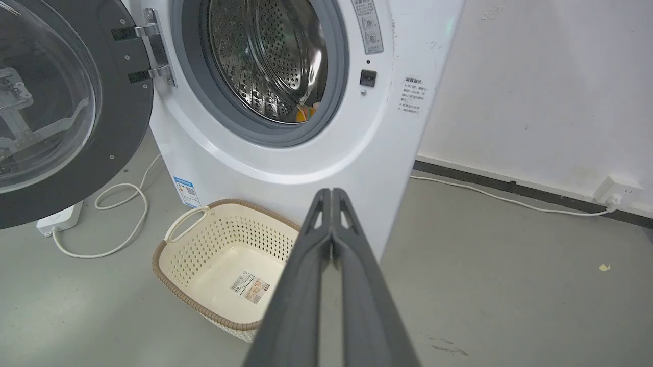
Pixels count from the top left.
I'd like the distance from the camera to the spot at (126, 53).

42.4 cm

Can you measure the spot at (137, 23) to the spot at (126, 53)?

7.0 cm

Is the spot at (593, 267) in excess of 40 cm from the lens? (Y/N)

Y

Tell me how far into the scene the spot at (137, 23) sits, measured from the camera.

44.3 cm

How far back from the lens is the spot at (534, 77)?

69.0 cm

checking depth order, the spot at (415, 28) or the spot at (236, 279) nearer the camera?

the spot at (415, 28)

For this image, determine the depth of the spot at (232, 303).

56.6 cm

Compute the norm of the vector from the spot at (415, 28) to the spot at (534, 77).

64.5 cm

